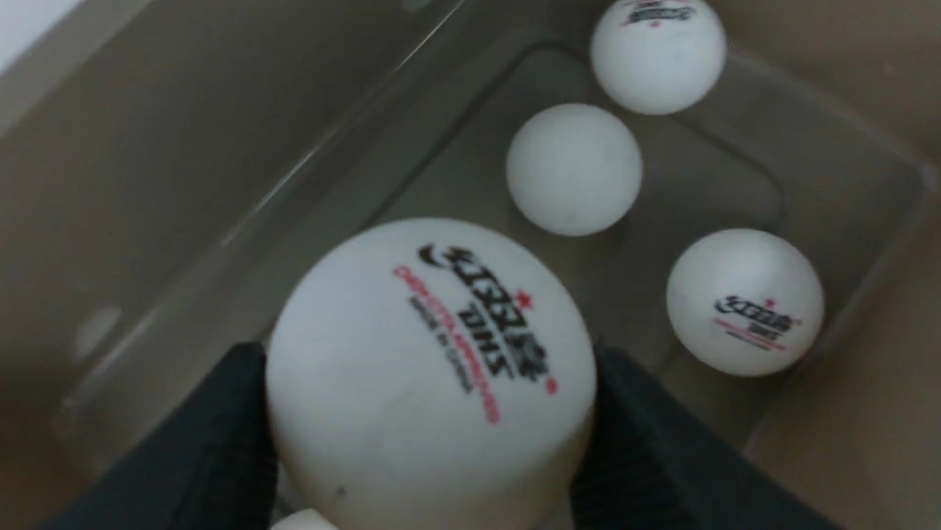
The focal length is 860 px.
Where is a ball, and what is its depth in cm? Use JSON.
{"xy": [742, 281], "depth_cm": 23.6}
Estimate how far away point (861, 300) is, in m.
0.262
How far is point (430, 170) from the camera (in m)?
0.301
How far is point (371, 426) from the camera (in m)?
0.091
